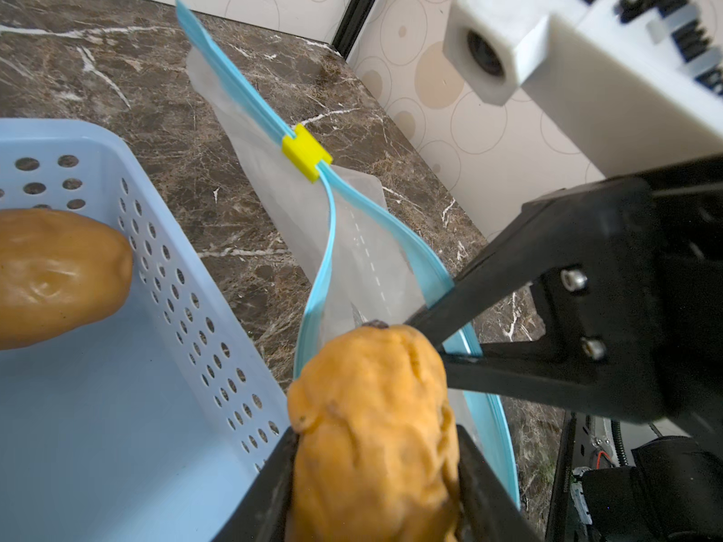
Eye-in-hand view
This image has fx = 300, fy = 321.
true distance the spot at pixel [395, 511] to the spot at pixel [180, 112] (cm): 37
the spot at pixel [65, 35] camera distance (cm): 28
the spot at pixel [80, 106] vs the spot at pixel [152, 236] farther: spot at pixel [80, 106]
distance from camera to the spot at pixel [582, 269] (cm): 9
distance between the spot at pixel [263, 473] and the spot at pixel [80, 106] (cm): 33
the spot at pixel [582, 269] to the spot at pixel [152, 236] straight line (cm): 19
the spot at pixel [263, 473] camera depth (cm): 7
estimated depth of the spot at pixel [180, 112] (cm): 31
